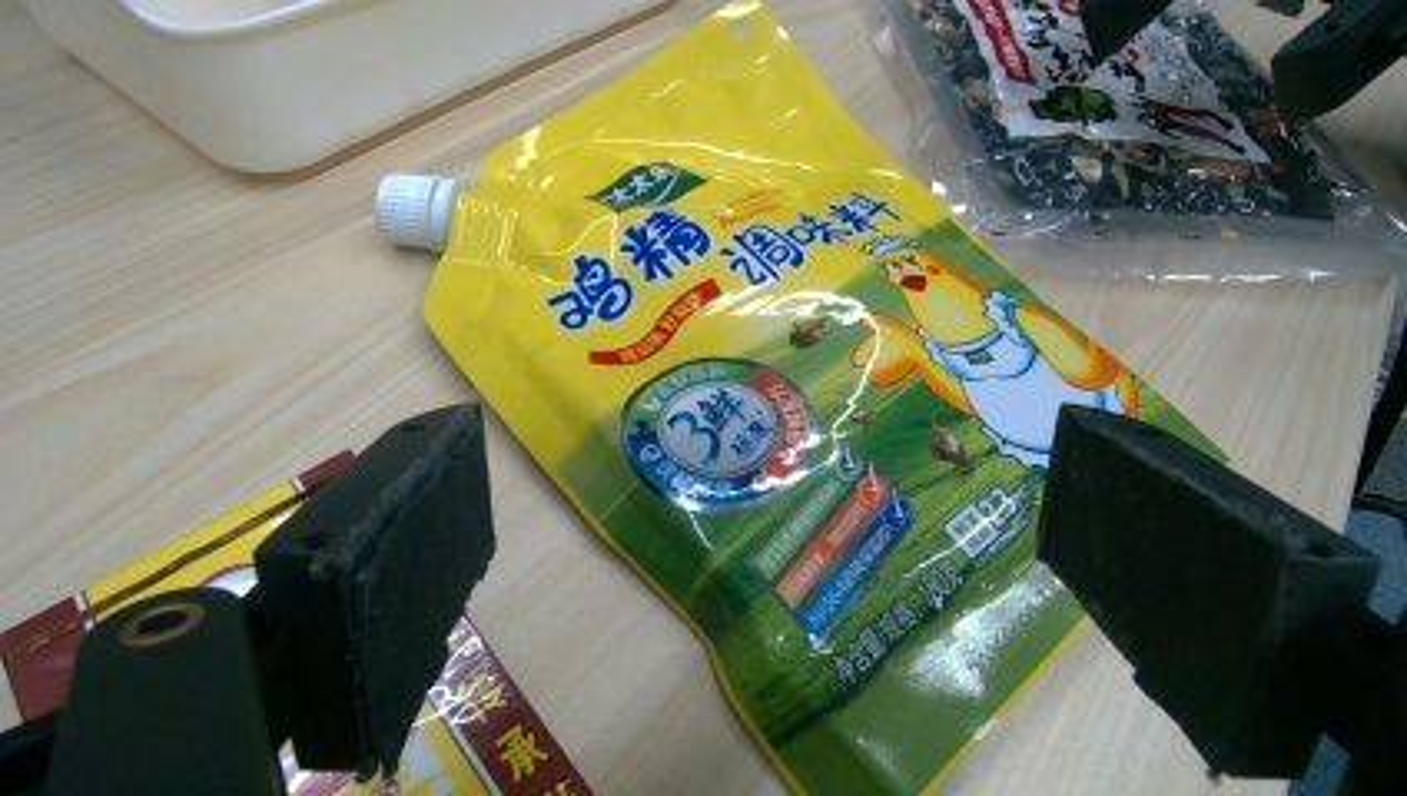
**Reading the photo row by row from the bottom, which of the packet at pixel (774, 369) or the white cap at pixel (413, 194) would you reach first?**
The packet.

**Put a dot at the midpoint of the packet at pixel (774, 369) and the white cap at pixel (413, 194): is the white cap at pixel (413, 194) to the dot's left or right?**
Left.

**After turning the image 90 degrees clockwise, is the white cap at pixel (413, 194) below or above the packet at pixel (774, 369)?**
Above.

